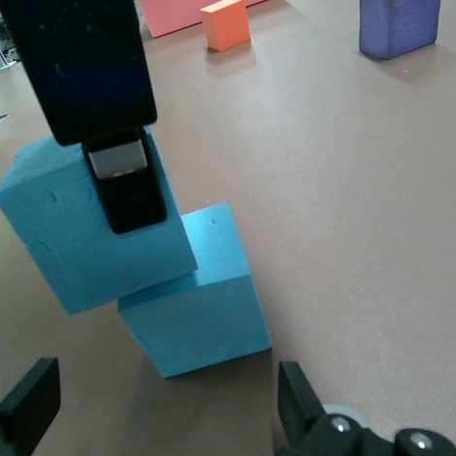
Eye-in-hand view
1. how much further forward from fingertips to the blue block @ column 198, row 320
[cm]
1.6 cm
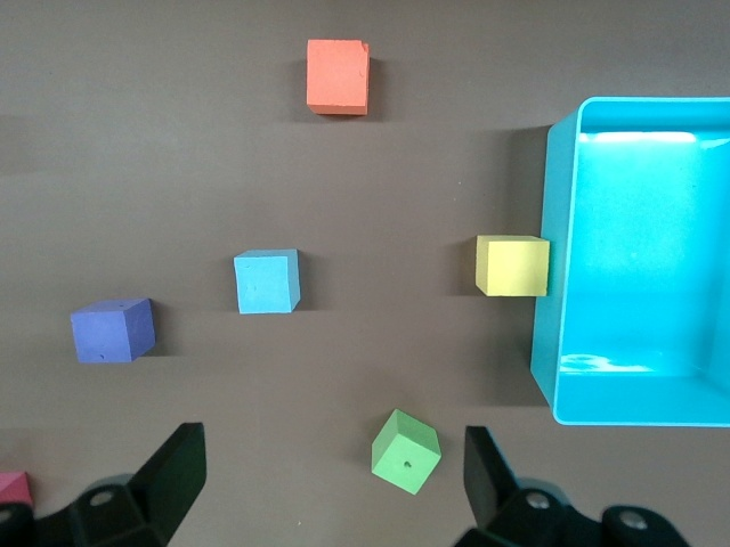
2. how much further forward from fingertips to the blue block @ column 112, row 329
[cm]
32.7 cm
